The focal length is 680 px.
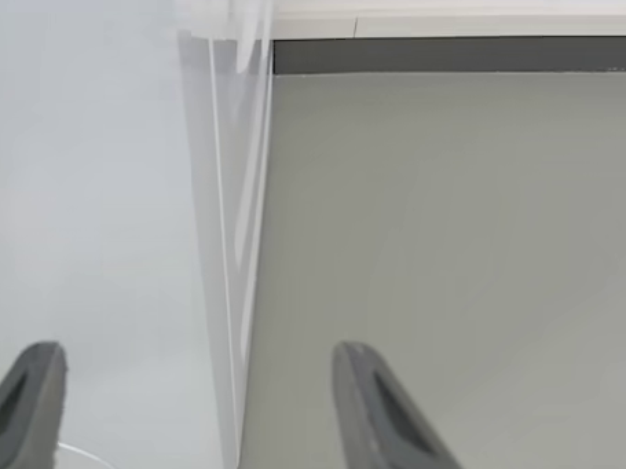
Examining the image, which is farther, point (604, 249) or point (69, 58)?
point (604, 249)

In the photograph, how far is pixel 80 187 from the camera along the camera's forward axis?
0.716ft

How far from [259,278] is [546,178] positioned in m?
0.309

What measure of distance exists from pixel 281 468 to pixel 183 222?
31.2cm

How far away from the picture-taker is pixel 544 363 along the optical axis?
1.862ft

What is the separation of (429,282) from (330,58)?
0.348 meters

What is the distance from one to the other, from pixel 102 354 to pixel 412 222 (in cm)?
44.3

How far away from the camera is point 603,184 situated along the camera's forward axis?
2.379 ft

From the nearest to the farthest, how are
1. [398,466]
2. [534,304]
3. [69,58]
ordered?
1. [398,466]
2. [69,58]
3. [534,304]

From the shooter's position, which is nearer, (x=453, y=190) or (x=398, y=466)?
(x=398, y=466)

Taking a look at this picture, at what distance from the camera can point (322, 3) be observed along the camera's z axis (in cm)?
81.2

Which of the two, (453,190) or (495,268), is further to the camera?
(453,190)

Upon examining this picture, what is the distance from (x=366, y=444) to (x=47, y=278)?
19.1 centimetres

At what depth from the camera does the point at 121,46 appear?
18.4cm

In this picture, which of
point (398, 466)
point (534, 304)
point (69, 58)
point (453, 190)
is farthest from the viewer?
point (453, 190)

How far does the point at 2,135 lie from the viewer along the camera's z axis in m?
0.202

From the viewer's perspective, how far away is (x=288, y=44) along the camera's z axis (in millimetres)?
841

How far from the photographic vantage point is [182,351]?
0.926 ft

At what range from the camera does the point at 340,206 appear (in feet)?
2.284

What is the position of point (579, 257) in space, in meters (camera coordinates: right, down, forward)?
(0.231, 0.023, 0.653)

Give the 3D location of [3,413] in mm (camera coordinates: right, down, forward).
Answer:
(-43, 24, 87)

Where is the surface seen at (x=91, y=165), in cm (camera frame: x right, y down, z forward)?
(-7.0, -2.3, 21.2)

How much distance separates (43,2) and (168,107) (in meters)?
0.044
